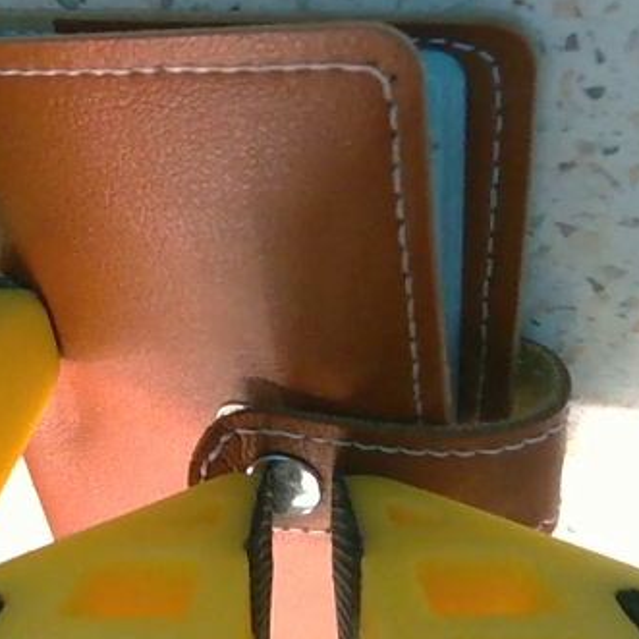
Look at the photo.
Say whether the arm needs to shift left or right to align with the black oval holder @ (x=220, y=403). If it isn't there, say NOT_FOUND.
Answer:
NOT_FOUND
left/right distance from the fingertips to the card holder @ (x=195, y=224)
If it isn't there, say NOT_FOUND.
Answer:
left: 0.5 in
